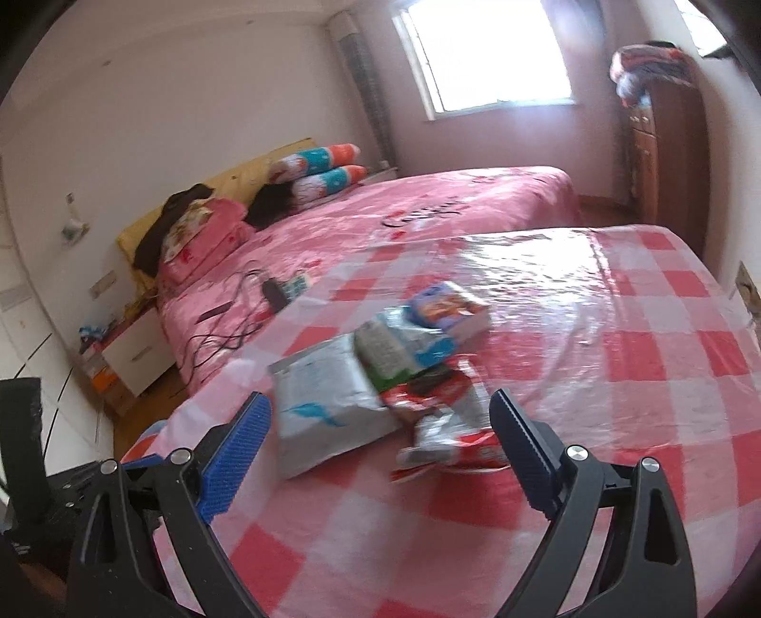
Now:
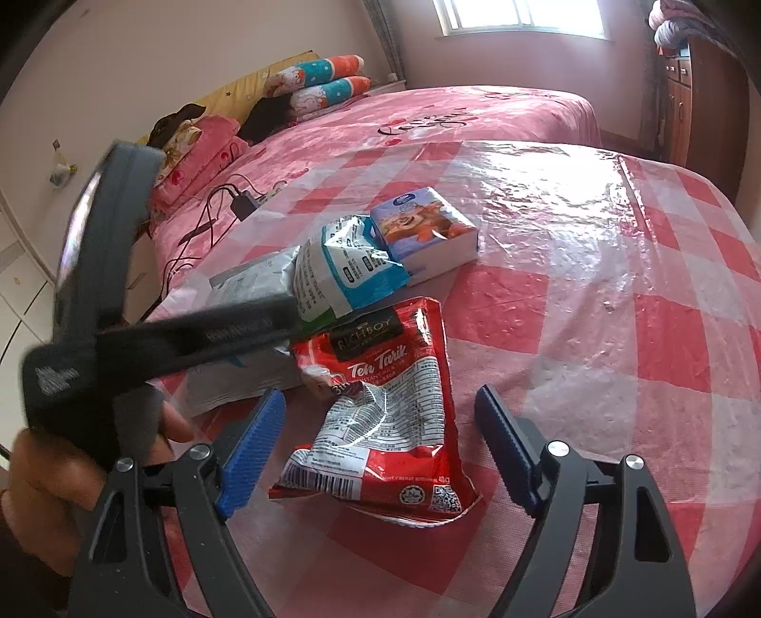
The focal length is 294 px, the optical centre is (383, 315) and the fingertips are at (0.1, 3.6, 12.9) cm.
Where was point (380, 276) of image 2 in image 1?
[437, 344]
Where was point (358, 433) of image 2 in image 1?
[443, 430]
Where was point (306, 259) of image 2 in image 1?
[374, 338]
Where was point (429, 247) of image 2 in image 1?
[460, 322]
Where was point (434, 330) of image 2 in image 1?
[478, 372]
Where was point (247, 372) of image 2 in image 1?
[345, 430]
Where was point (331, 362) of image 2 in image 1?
[414, 398]
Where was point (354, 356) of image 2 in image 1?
[428, 393]
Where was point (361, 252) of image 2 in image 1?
[420, 330]
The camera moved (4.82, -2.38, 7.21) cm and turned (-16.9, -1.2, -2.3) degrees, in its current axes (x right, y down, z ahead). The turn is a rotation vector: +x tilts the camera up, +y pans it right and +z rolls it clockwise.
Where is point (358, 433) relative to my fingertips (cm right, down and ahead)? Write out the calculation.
In image 1: (443, 430)
Lens distortion: small
Without the rotation = (443, 430) rotated by (16.9, 1.2, 2.3) degrees = (443, 340)
Disparity in y = 340 - 433 = -93 px
Pixels from centre = 340 - 315 = 25 px
Depth = (focal length * move down - pixels from centre * move ahead) / disparity = (294 * (-2.38) - 25 * 7.21) / (-93) = (-699.72 - 180.25) / (-93) = -879.97 / (-93) = 9.5 cm
Right of the camera: about -0.8 cm
Down from the camera: about 4.1 cm
Offset = (right, down, depth) - fingertips = (-0.8, 4.1, 9.5) - (0.1, 3.6, 12.9) = (-0.9, 0.5, -3.4) cm
Between the fingers? maybe
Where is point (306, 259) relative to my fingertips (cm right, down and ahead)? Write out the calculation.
In image 1: (374, 338)
Lens distortion: small
Without the rotation = (374, 338) rotated by (16.9, 1.2, 2.3) degrees = (381, 250)
Disparity in x = 381 - 306 = 75 px
Pixels from centre = 381 - 383 = -2 px
Depth = (focal length * move right - pixels from centre * move ahead) / disparity = (294 * 4.82 - (-2) * 7.21) / 75 = (1417.08 - (-14.42)) / 75 = 1431.5 / 75 = 19.1 cm
Right of the camera: about -5.2 cm
Down from the camera: about -3.7 cm
Offset = (right, down, depth) - fingertips = (-5.2, -3.7, 19.1) - (0.1, 3.6, 12.9) = (-5.3, -7.3, 6.2) cm
Between the fingers? no
